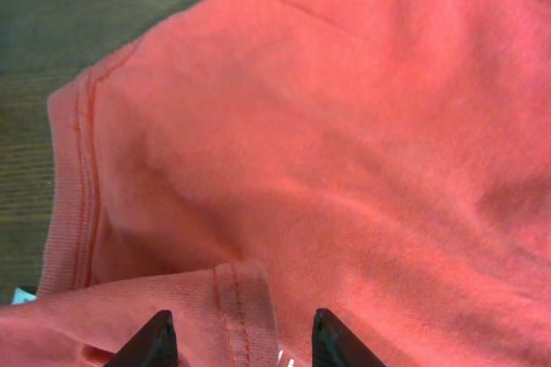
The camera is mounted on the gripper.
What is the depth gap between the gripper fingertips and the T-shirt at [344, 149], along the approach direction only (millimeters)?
52mm
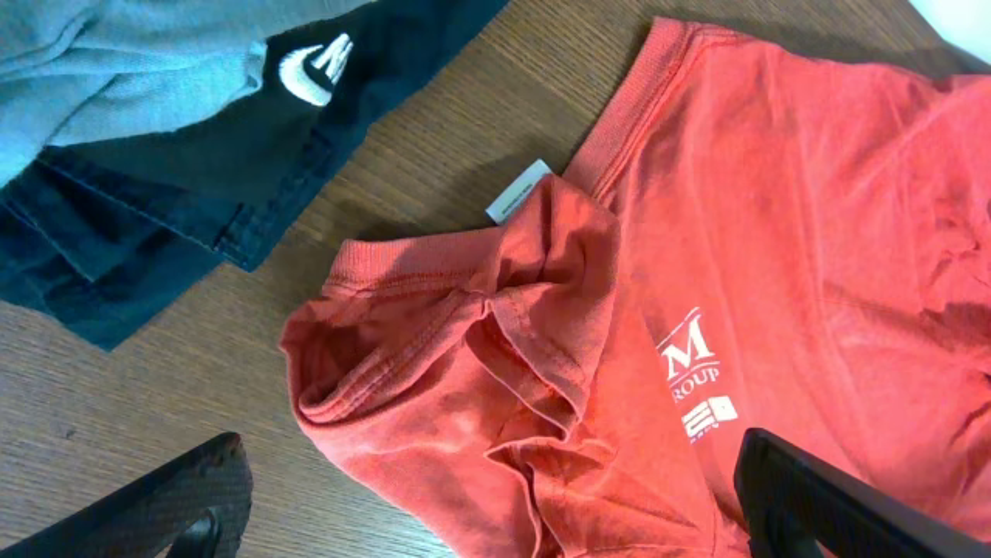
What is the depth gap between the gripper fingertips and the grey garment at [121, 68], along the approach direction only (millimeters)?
52mm
